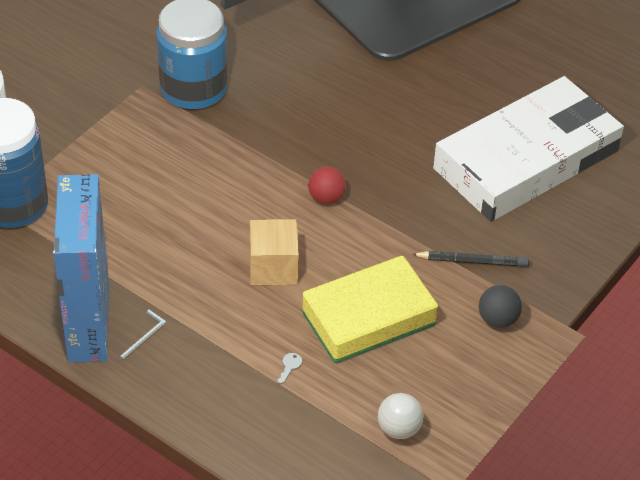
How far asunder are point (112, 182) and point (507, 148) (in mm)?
421

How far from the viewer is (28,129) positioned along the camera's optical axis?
1.717 m

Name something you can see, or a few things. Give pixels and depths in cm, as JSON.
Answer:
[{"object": "sponge", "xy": [369, 309], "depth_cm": 169.5}, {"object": "ball", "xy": [327, 185], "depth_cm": 180.2}]

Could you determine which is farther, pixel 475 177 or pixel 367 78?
pixel 367 78

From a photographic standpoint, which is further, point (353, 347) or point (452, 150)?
point (452, 150)

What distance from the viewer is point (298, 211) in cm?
182.3

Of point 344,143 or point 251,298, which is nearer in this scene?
point 251,298

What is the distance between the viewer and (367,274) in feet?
5.659

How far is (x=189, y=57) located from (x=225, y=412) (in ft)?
1.369

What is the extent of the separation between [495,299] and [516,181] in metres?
0.165

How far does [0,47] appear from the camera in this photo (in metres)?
1.981

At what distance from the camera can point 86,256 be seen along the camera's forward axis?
156.8cm

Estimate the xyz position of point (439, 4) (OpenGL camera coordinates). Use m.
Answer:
(0.140, 0.277, -2.036)

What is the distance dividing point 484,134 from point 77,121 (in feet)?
1.463

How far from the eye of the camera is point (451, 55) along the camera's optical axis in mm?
1992

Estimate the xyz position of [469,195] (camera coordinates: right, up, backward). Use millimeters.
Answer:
(158, 47, -1833)

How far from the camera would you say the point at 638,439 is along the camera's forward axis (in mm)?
2595

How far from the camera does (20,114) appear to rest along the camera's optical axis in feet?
5.676
